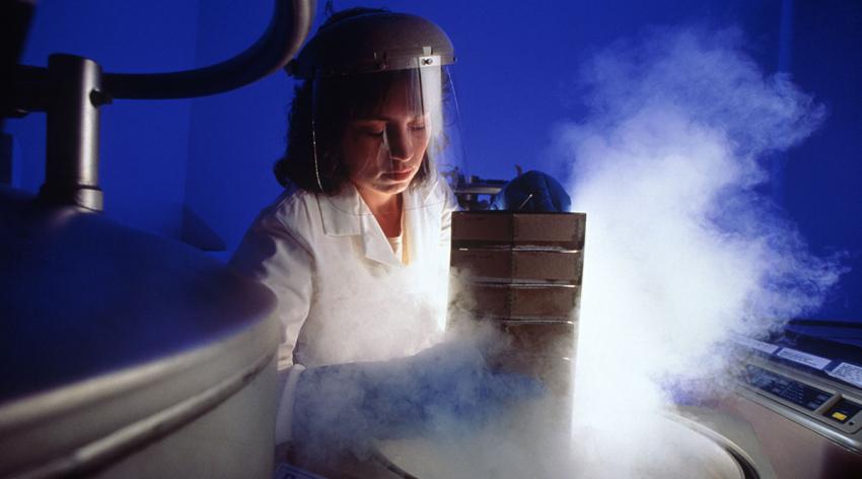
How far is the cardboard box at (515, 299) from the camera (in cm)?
78.8
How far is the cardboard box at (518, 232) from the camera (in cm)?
76.7
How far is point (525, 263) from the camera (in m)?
0.775
